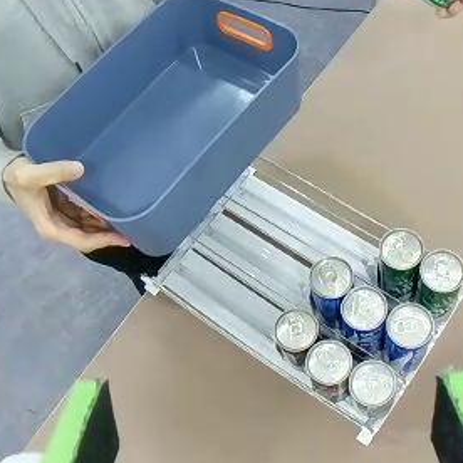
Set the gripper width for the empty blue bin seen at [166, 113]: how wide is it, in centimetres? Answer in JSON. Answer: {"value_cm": 29.1}
